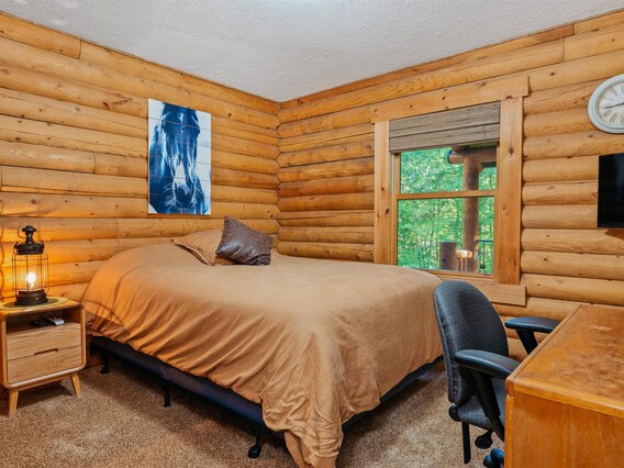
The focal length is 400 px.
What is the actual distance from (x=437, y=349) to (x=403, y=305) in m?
0.60

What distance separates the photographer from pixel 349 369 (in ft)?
6.44

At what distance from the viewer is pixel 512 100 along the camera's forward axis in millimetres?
3365

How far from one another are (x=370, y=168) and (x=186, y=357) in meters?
2.78

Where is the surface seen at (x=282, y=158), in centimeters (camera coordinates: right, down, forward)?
(-38, -96, 510)

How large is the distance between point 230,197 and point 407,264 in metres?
2.08

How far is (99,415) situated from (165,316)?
2.39 ft

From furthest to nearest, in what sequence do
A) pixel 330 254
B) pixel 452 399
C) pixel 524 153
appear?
pixel 330 254 → pixel 524 153 → pixel 452 399

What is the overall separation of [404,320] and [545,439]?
4.73ft

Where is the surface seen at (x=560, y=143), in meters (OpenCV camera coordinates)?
(1.92, -0.70, 3.16)

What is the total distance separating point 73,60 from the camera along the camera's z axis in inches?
126

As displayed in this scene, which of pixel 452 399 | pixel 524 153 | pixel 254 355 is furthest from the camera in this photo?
pixel 524 153

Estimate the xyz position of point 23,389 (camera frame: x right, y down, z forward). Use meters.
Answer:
(-1.86, 1.00, 2.50)

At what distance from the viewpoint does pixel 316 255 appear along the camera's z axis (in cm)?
475

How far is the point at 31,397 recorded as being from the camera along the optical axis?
2.69 metres

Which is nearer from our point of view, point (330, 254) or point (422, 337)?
point (422, 337)

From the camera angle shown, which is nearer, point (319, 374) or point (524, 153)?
point (319, 374)

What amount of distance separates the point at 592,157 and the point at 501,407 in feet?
7.65

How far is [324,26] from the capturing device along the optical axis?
316 cm

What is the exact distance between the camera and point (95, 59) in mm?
3341

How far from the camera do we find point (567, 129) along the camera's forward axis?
314cm

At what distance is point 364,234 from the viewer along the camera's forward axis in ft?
14.3

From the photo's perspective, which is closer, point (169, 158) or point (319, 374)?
point (319, 374)
